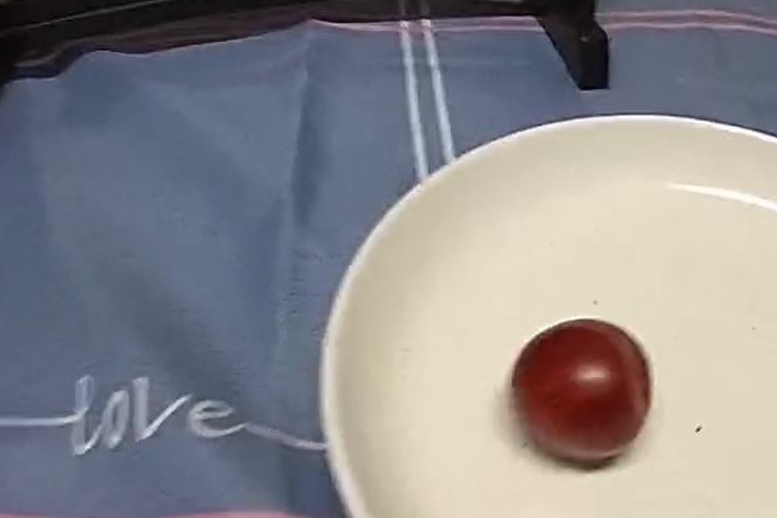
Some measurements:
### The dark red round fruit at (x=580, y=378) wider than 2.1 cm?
yep

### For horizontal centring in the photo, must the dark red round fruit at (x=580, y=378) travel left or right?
left

